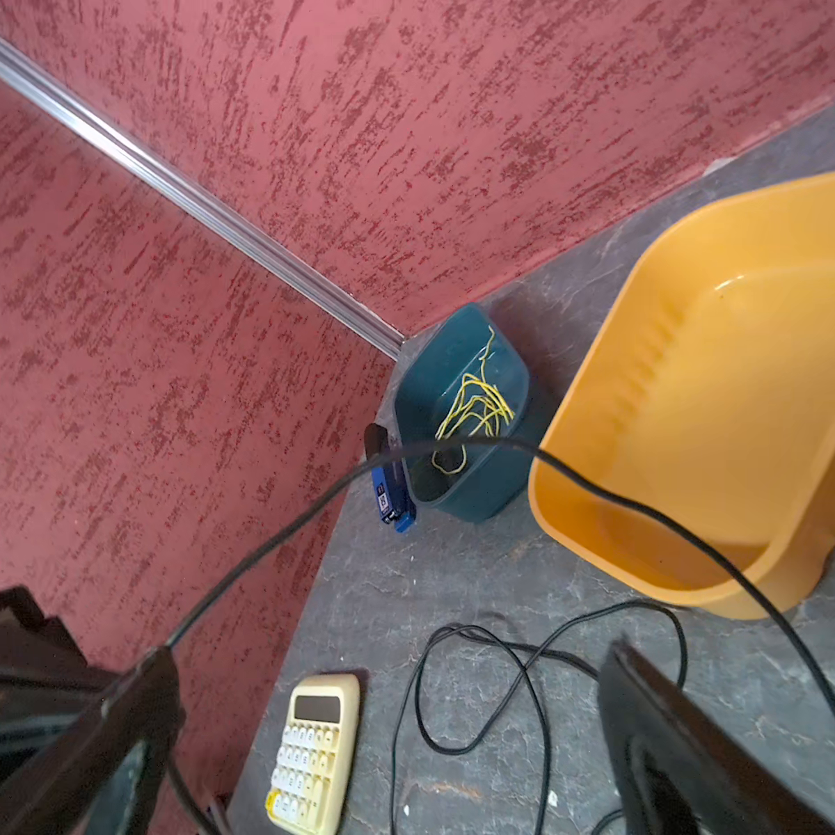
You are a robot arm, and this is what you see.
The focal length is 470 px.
whats the distance to the yellow tray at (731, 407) from the gripper fingers
(Unit: cm) Don't use digits. -> Thirty-three centimetres
